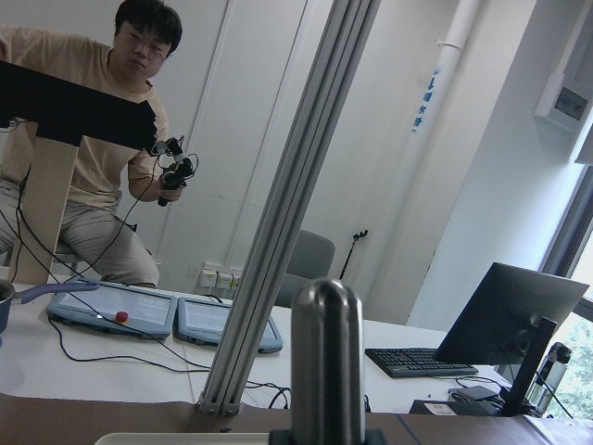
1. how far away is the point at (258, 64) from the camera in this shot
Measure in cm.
Maybe 250cm.
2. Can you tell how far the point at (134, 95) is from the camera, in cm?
Roughly 157cm from the viewpoint.
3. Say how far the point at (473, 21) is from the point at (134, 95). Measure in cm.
Roughly 199cm in a straight line.
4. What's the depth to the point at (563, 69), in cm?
235cm.
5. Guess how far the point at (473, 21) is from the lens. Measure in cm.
249cm.
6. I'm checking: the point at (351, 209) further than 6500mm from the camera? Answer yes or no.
No
